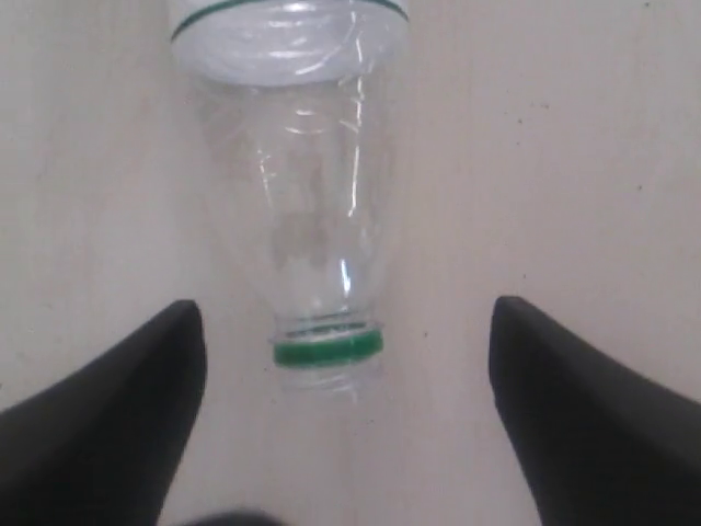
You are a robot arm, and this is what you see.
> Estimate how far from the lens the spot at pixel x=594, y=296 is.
Along the camera's viewing axis, the spot at pixel x=594, y=296 is 17.9 centimeters out.
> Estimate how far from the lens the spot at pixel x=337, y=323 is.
Along the camera's viewing axis, the spot at pixel x=337, y=323 is 17.4 centimeters out.
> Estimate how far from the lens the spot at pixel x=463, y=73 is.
Along the camera's viewing axis, the spot at pixel x=463, y=73 is 18.8 centimeters out.
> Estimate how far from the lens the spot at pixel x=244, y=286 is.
Along the camera's viewing axis, the spot at pixel x=244, y=286 is 18.2 centimeters out.
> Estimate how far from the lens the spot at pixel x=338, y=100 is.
Along the camera's viewing axis, the spot at pixel x=338, y=100 is 18.3 centimeters out.
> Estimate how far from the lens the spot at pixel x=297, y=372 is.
Along the camera's viewing axis, the spot at pixel x=297, y=372 is 17.7 centimeters out.
